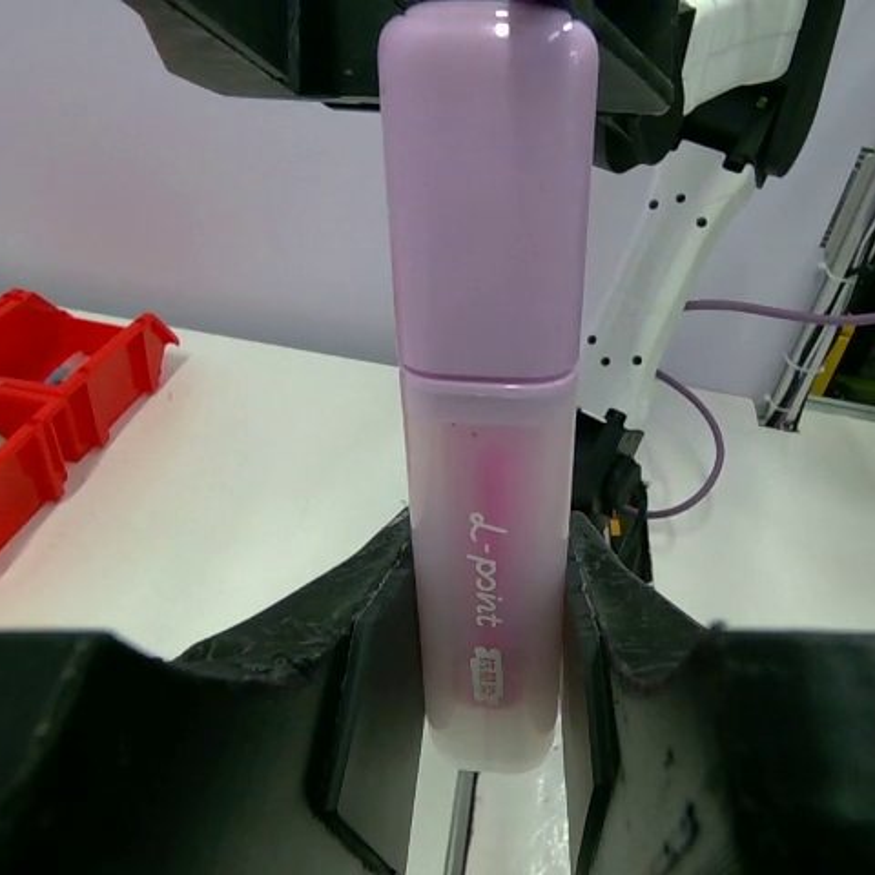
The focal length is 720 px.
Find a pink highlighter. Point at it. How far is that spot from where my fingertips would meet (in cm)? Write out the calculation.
Where the fingertips would meet: at (495, 524), depth ≈ 14.9 cm
Pink highlighter: at (485, 82), depth ≈ 8.0 cm
Ahead = object depth − fingertip depth = 8.0 − 14.9 = -6.9 cm
Right of the fingertips ≈ 0.2 cm
Down from the fingertips ≈ -5.7 cm
Total distance = √(ahead² + right² + down²) = √((-6.9)² + 0.2² + (-5.7)²) = 9.0 cm
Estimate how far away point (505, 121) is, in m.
0.08
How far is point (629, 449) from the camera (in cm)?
51.2
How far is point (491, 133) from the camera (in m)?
0.08
